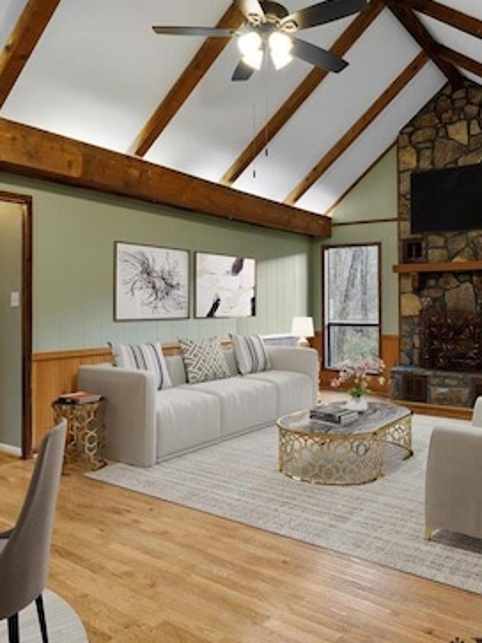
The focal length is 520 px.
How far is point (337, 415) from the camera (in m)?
3.92
